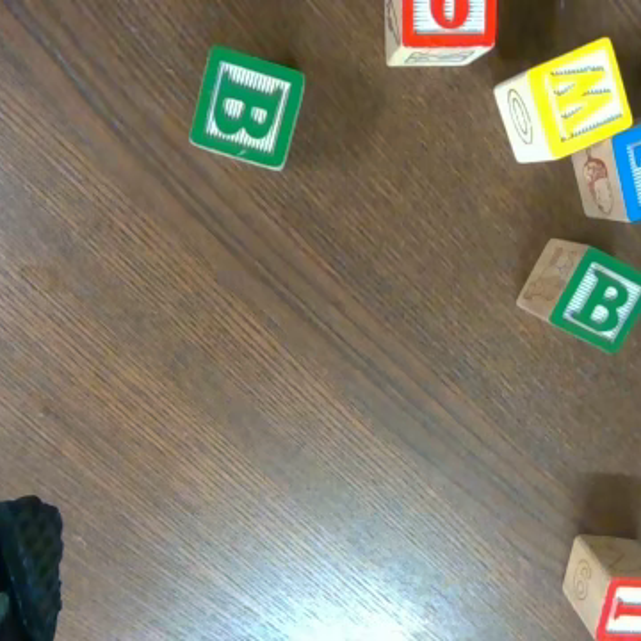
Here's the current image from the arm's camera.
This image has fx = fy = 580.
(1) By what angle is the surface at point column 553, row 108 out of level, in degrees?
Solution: 0°
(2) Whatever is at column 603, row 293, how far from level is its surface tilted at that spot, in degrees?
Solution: 0°
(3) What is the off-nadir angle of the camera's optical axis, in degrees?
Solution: 13°
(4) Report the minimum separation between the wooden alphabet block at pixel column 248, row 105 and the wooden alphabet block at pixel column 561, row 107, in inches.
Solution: 2.7 inches
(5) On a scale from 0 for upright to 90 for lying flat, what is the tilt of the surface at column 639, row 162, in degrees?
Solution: 89°
